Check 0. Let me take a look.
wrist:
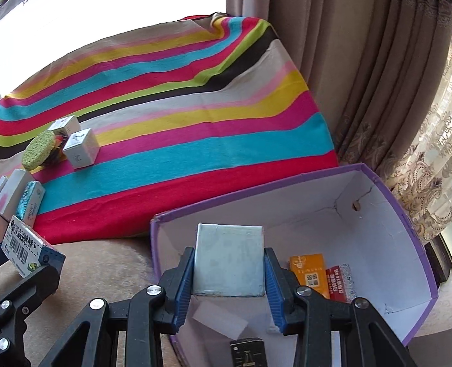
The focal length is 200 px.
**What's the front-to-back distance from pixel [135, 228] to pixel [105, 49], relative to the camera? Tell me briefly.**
My estimate is 23 centimeters.

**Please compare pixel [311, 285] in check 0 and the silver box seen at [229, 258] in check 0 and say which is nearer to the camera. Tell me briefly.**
I'd say the silver box seen at [229, 258] in check 0.

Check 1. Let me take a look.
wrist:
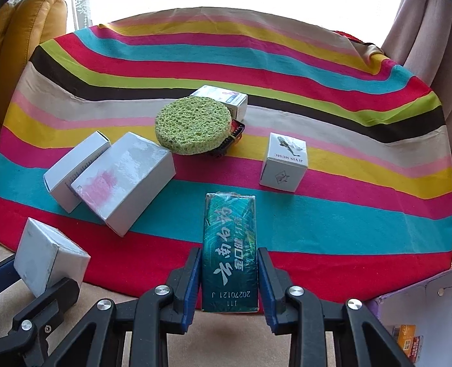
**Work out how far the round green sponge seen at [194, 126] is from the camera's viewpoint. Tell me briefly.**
Roughly 18 centimeters from the viewpoint.

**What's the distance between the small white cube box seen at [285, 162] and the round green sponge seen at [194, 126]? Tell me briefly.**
approx 9 centimeters

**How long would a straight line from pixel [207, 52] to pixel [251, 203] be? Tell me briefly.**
~42 centimeters

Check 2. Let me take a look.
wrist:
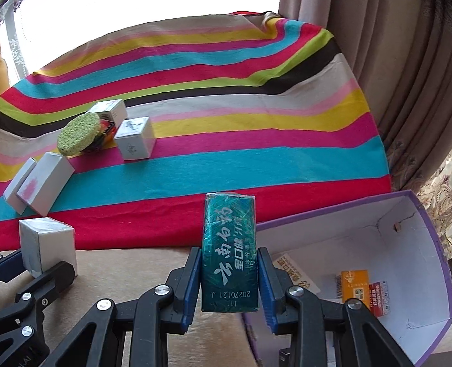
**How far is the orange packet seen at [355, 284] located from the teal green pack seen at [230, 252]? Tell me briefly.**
About 24 centimeters.

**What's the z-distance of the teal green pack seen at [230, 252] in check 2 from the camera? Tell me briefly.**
About 10 centimeters from the camera.

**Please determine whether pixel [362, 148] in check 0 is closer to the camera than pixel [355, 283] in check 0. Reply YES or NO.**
NO

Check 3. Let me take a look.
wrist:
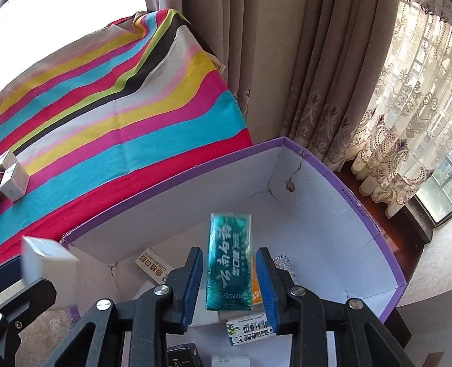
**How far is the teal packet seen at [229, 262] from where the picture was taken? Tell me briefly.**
Roughly 10 centimeters.

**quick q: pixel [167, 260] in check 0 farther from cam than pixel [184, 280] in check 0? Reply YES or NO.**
YES

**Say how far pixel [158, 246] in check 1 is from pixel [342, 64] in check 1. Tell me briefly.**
About 58 centimeters apart.

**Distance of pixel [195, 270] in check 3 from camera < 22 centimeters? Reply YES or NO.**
YES

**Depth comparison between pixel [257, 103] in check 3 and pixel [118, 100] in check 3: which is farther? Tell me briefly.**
Pixel [257, 103] in check 3, I'd say.

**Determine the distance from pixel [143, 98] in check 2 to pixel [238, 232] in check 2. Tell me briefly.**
approx 38 centimeters

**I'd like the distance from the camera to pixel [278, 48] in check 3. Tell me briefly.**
Somewhere near 62 centimeters.

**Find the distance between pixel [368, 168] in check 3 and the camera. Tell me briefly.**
About 78 centimeters.

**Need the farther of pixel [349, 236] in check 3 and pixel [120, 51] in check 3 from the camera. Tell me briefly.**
Pixel [120, 51] in check 3, I'd say.

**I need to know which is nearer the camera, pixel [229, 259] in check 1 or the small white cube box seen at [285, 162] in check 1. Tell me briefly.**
Should be pixel [229, 259] in check 1.

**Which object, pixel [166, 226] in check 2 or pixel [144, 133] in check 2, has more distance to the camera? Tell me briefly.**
pixel [144, 133] in check 2

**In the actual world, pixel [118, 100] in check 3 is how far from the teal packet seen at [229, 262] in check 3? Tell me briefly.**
38 centimeters or so.

